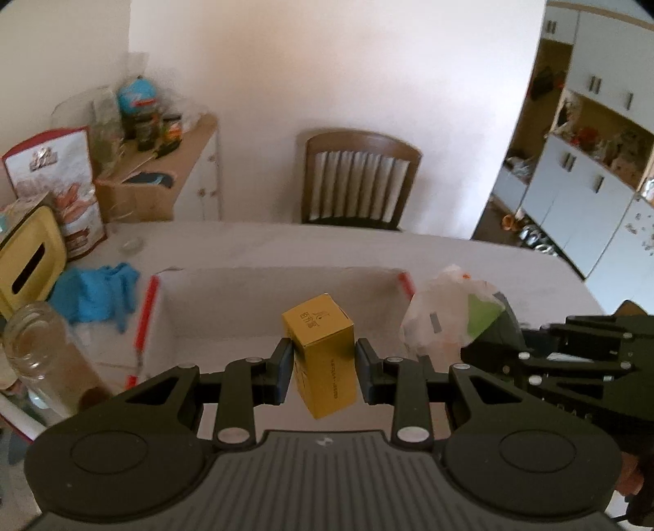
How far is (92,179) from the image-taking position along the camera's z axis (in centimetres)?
37.9

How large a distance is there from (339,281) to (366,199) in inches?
36.81

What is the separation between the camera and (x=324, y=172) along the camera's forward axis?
43.23 inches

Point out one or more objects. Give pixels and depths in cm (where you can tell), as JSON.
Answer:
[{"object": "small yellow rectangular carton", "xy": [323, 360], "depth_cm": 14.6}, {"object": "yellow tissue holder", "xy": [29, 262]}, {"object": "blue cloth", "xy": [98, 292], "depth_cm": 32.9}, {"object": "clear glass jar", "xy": [45, 360]}, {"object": "brown wooden chair", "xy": [360, 184], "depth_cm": 116.3}]

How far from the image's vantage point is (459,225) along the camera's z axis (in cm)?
146.4

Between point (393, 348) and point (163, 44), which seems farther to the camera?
point (163, 44)

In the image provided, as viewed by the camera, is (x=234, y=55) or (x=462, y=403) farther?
(x=234, y=55)

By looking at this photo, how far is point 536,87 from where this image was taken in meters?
2.058

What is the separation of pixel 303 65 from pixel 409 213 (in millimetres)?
803

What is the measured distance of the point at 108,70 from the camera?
0.610m

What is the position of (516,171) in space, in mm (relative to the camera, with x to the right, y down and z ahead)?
(1818, -946, 2354)

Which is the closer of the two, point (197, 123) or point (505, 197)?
point (197, 123)

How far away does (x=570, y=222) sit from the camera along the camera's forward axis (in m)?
1.798

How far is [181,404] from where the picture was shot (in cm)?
7.0

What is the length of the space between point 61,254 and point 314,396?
1.544 ft

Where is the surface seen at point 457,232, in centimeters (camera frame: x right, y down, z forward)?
(70.1, -20.9, 148.9)

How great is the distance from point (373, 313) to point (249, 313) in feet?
0.498

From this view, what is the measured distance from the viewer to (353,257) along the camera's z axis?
1.703 feet
